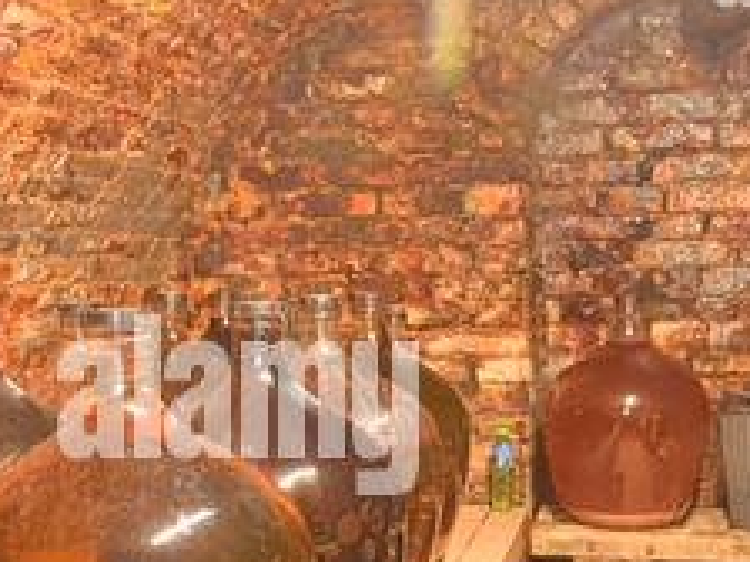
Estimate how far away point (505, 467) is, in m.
3.506
